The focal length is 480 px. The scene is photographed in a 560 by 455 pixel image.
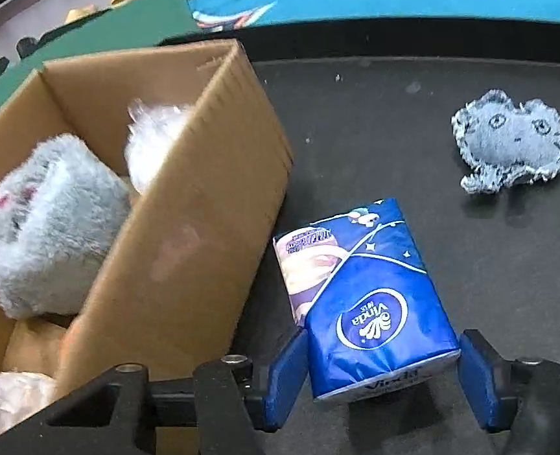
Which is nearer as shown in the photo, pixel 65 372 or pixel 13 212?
pixel 65 372

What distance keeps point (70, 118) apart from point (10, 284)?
11.5cm

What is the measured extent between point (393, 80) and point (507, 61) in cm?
7.6

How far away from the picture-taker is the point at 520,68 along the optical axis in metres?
0.267

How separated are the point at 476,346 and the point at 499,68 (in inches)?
9.00

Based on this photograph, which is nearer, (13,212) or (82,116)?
(13,212)

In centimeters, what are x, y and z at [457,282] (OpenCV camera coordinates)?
(7.8, 2.5, 20.4)

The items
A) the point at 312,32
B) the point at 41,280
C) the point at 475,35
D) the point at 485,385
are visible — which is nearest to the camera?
the point at 485,385

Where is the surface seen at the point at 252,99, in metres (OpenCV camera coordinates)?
(-0.013, -0.054, 0.201)

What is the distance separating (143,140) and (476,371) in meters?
0.179

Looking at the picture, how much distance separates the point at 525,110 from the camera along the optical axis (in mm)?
227

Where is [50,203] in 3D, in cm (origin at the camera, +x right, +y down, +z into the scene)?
(-10.6, -1.0, 20.4)

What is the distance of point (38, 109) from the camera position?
26.0cm

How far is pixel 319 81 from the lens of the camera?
320mm

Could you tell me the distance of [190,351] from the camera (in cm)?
17.4

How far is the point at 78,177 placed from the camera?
21.3 centimetres

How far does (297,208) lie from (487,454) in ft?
0.513

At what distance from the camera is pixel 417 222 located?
22.9 cm

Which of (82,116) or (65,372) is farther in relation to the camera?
(82,116)

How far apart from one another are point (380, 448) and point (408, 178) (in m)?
0.138

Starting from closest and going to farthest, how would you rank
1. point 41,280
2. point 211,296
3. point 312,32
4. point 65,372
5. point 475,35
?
1. point 65,372
2. point 211,296
3. point 41,280
4. point 475,35
5. point 312,32

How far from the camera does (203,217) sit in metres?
0.179

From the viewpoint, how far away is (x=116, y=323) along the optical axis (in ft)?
0.466
